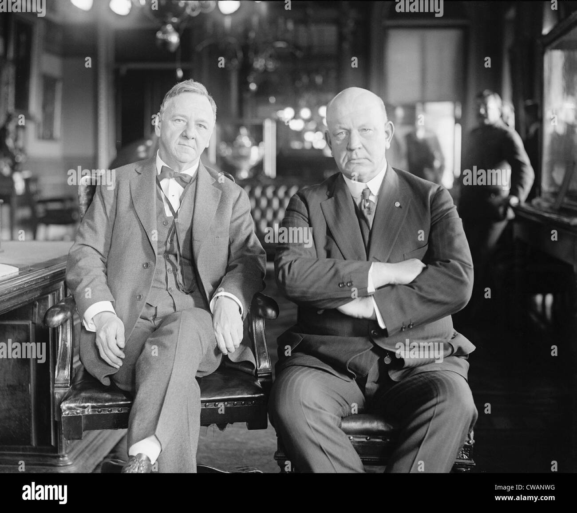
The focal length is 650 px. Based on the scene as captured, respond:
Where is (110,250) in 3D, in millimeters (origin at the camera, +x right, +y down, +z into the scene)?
(-648, -20, 2383)

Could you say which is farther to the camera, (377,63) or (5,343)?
(377,63)

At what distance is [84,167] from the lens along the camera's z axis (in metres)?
11.2

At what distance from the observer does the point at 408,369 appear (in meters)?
2.12

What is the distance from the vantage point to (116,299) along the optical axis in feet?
7.53

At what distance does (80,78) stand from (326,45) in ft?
19.0

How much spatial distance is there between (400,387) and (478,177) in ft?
10.7

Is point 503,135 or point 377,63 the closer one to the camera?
point 503,135

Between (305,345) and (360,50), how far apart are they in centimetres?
898

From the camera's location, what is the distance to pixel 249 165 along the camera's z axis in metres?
13.8

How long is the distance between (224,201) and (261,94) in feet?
41.1

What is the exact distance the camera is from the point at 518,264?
493 cm

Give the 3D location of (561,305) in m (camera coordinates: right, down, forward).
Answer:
(2.03, 0.37, 4.88)

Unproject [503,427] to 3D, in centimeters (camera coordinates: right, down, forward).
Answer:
(106, 84, 323)

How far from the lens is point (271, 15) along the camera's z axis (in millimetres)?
11359

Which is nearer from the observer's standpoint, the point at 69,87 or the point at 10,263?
the point at 10,263

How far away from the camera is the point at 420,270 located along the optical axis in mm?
2121

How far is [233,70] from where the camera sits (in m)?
11.5

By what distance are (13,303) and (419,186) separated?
147 centimetres

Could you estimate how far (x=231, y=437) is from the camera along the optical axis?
3.20 m

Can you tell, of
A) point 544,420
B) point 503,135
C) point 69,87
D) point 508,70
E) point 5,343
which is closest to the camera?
point 5,343

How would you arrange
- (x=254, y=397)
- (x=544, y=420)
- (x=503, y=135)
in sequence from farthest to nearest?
1. (x=503, y=135)
2. (x=544, y=420)
3. (x=254, y=397)

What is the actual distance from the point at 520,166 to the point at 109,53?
8.26 metres
